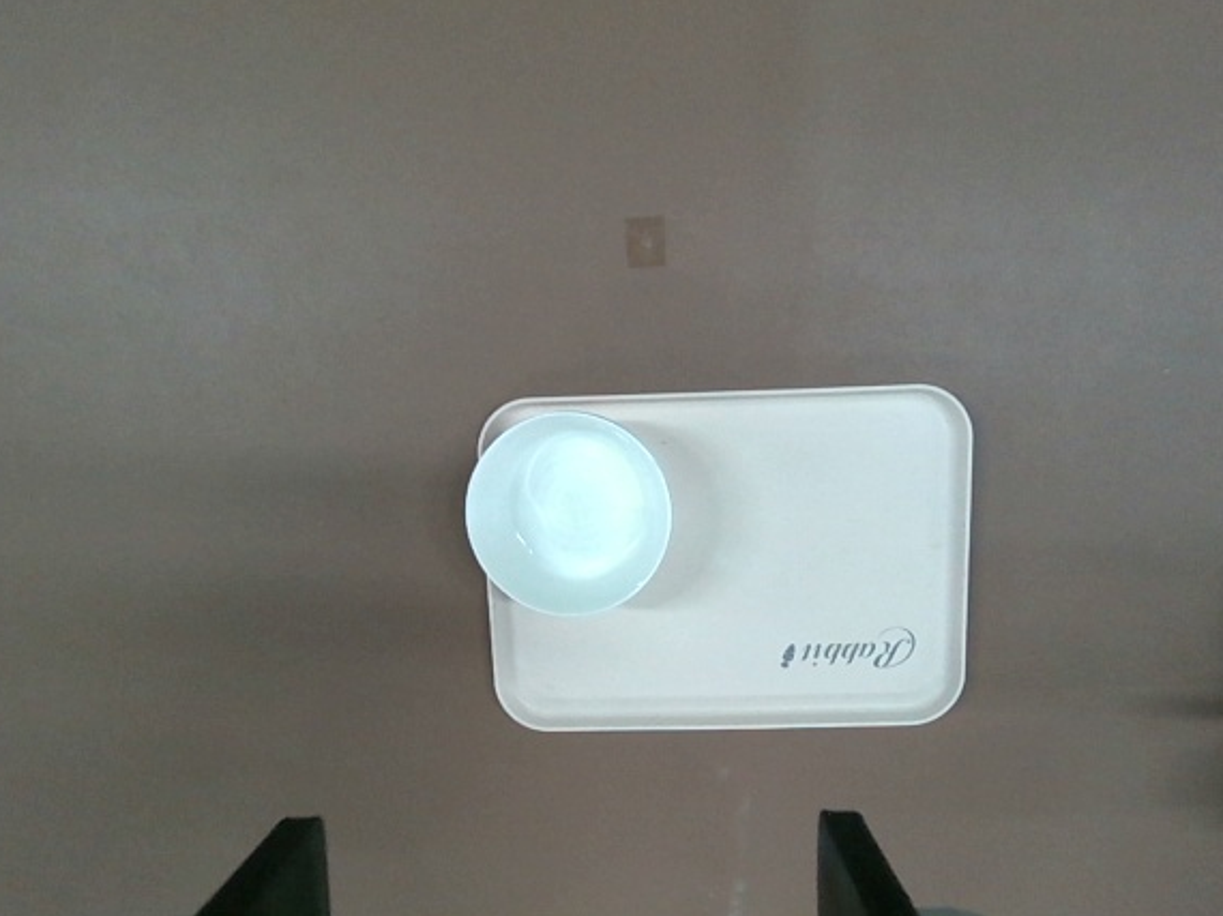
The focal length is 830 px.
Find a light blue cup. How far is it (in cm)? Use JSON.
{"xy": [567, 500], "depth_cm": 51.9}
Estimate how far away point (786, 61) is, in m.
0.487
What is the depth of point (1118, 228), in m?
0.492
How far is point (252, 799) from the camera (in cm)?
58.4
